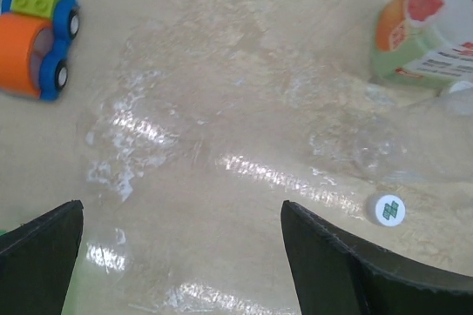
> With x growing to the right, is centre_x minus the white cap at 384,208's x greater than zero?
No
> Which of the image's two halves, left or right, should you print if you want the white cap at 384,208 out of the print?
Left
